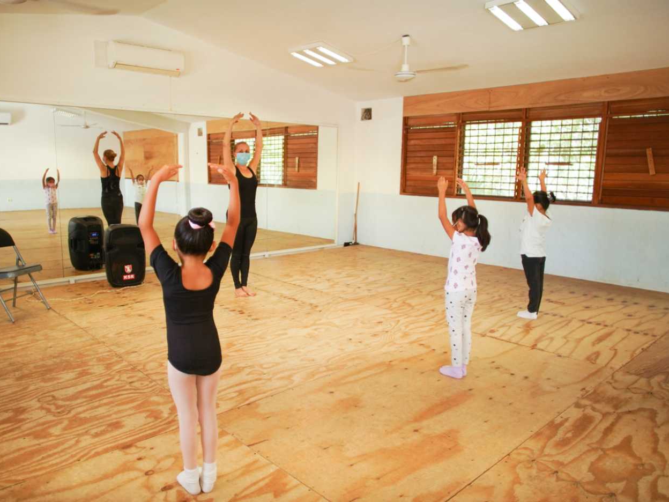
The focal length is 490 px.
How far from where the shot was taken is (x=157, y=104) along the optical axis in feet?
21.7

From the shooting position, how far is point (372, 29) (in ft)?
19.3

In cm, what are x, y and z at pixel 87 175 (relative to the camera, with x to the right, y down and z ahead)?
(-315, -97, 613)

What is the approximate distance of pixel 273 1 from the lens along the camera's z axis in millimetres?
5412

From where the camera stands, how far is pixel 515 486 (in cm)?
231

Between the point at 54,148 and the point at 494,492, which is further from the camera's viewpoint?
the point at 54,148

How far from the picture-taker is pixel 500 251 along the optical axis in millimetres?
7869

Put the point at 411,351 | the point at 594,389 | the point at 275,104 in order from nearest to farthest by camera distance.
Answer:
the point at 594,389, the point at 411,351, the point at 275,104

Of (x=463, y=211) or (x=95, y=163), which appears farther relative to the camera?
(x=95, y=163)

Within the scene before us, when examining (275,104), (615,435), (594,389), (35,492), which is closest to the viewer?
(35,492)

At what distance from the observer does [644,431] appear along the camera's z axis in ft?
9.37

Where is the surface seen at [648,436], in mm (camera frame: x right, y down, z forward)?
(1768, 1045, 2798)

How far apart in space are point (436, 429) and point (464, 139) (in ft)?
20.6

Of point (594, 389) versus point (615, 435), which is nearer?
point (615, 435)

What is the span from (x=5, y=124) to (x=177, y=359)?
4999 millimetres

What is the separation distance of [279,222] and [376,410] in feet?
19.9

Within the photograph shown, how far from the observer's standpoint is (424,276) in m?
7.04

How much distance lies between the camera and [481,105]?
7.79m

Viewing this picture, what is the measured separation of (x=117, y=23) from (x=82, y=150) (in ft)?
5.47

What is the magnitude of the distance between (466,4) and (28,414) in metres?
5.16

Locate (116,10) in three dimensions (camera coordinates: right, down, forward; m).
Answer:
(-2.65, -2.91, 5.85)

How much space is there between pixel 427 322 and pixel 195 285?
3268mm

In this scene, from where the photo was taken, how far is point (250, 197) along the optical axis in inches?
212
